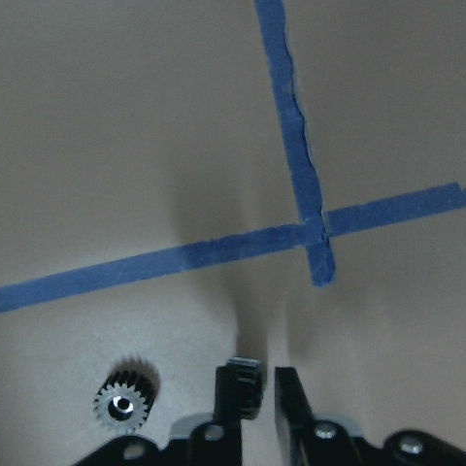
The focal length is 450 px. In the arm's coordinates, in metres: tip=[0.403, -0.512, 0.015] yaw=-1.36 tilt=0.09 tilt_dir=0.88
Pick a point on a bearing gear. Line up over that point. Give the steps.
Bearing gear: at (124, 402)
Spot straight below the gripper: (255, 395)
Error right in the picture ≈ -0.051 m
Error up in the picture ≈ -0.009 m
Picture right, in the arm's axes = (cos(yaw), sin(yaw)) = (cos(-1.36), sin(-1.36)) = (0.209, -0.978)
Picture up, in the arm's axes = (-sin(yaw), cos(yaw)) = (0.978, 0.209)
Move = error right × picture right + error up × picture up = -0.051 × (0.209, -0.978) + (-0.009) × (0.978, 0.209) = (-0.019, 0.048) m
Goal = tip + move = (0.403, -0.512) + (-0.019, 0.048) = (0.384, -0.464) m
Length of the move = √((-0.019)² + 0.048²) = 0.052 m
Lined up before moving (within 0.02 m)? 0.052 ≥ 0.02, so no
